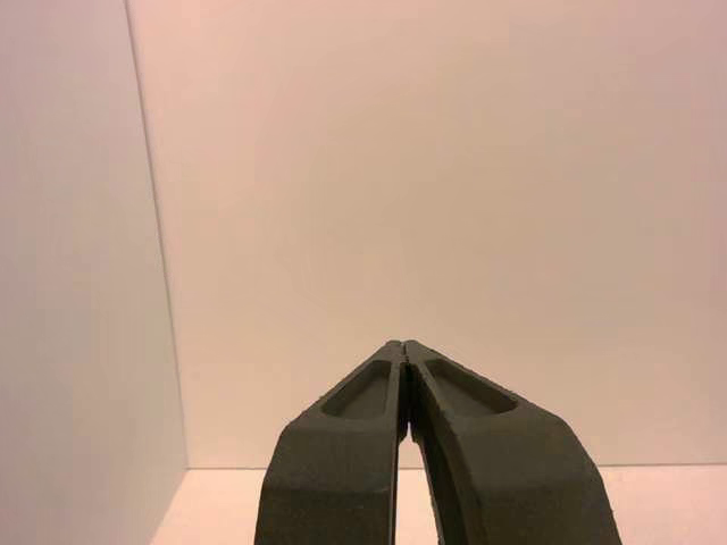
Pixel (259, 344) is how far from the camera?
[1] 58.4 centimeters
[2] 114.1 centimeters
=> 1
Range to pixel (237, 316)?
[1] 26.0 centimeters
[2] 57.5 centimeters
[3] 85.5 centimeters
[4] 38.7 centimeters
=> 2
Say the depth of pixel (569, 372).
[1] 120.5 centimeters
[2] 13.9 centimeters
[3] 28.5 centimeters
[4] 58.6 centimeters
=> 4
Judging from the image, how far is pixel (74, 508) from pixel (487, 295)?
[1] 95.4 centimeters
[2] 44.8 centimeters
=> 2
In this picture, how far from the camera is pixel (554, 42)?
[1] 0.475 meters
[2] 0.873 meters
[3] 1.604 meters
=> 1
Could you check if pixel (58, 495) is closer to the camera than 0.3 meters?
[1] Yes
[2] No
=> 2
